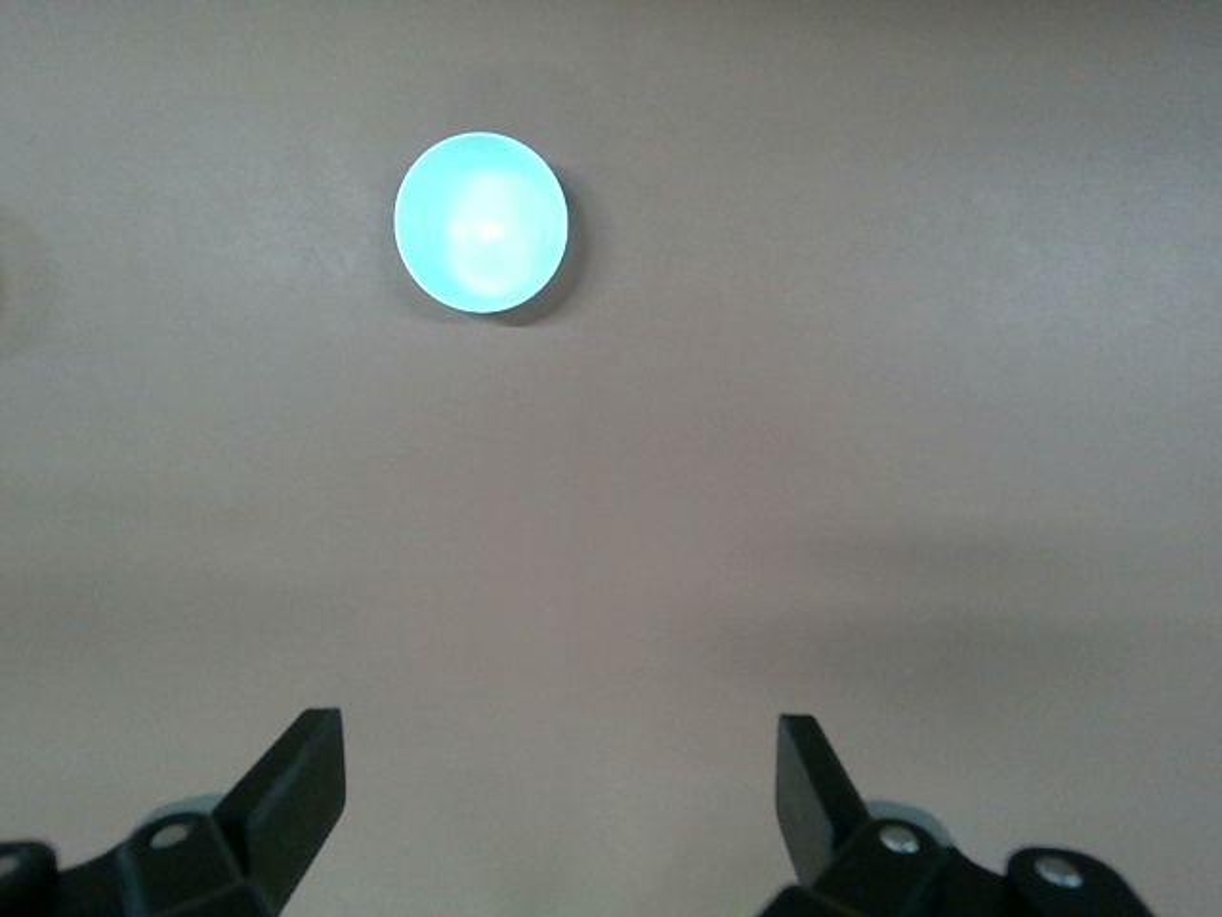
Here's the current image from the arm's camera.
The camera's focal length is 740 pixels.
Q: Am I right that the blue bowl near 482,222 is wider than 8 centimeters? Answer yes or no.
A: yes
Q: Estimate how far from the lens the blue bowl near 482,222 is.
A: 53.7 centimeters
